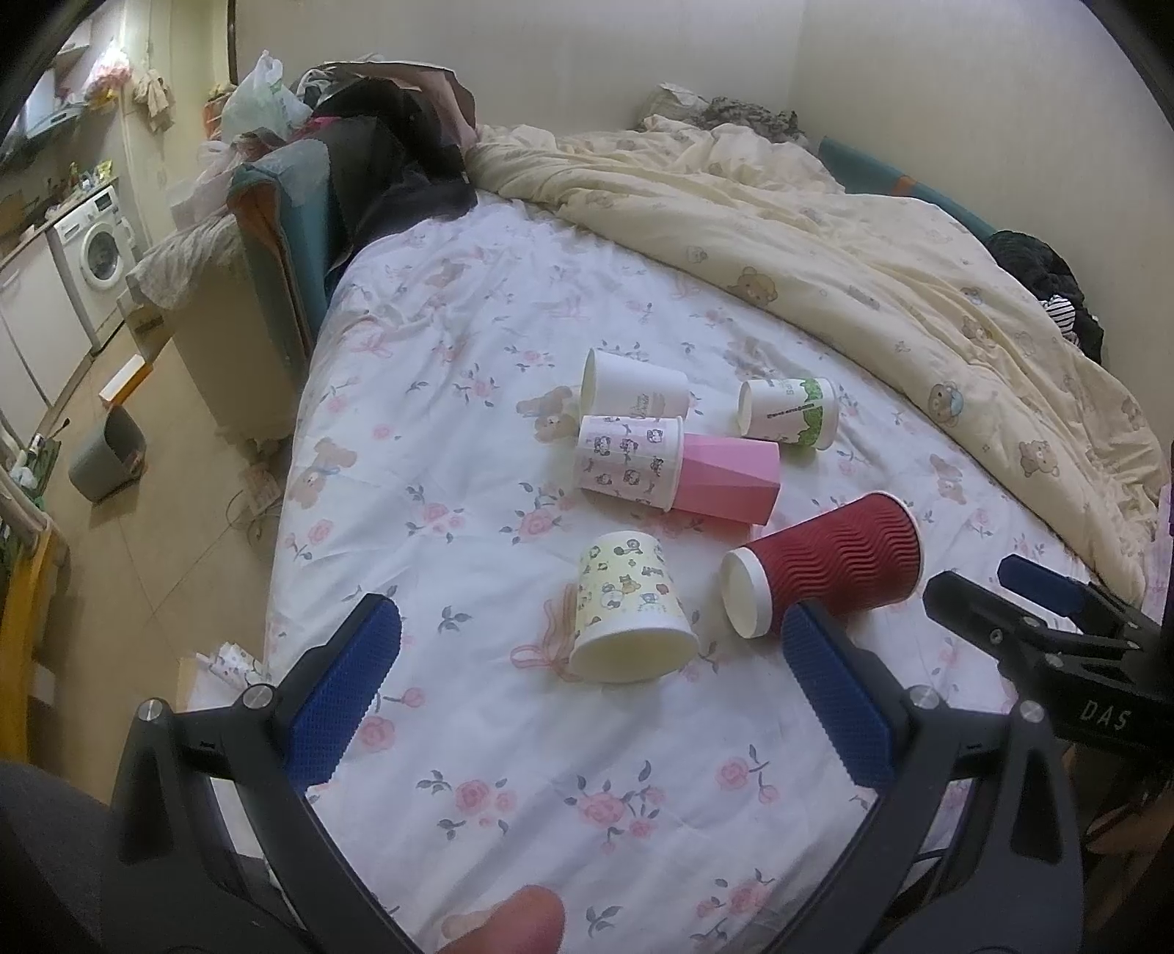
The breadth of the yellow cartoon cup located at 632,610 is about 5.7 cm.
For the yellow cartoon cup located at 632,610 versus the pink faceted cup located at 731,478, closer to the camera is the yellow cartoon cup.
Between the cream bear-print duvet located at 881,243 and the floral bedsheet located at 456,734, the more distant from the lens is the cream bear-print duvet.
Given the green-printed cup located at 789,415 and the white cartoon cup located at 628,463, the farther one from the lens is the green-printed cup.
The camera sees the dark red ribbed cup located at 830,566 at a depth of 24.7 cm.
